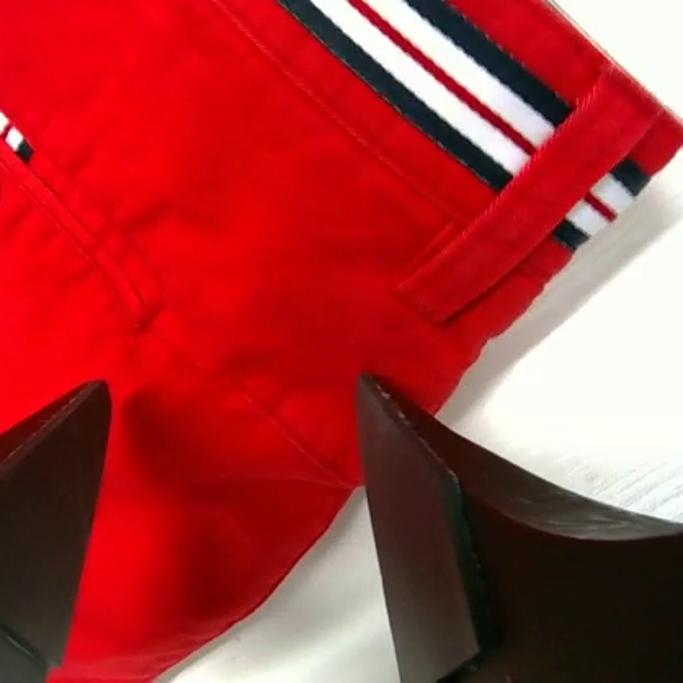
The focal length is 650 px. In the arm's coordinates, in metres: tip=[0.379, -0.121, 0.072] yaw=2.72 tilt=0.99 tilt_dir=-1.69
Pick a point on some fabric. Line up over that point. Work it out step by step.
Fabric: pixel (257, 200)
Spot straight below the gripper: (242, 393)
Offset right in the image ≈ 0.008 m
Offset up in the image ≈ 0.044 m
Image right, in the arm's axes = (cos(yaw), sin(yaw)) = (cos(2.72), sin(2.72)) = (-0.912, 0.409)
Image up, in the arm's axes = (-sin(yaw), cos(yaw)) = (-0.409, -0.912)
Move = offset right × image right + offset up × image up = 0.008 × (-0.912, 0.409) + 0.044 × (-0.409, -0.912) = (-0.025, -0.037) m
New position = tip + move = (0.379, -0.121) + (-0.025, -0.037) = (0.354, -0.158) m
Length of the move = √((-0.025)² + (-0.037)²) = 0.045 m
Lined up before moving (within 0.02 m)? 0.045 ≥ 0.02, so no
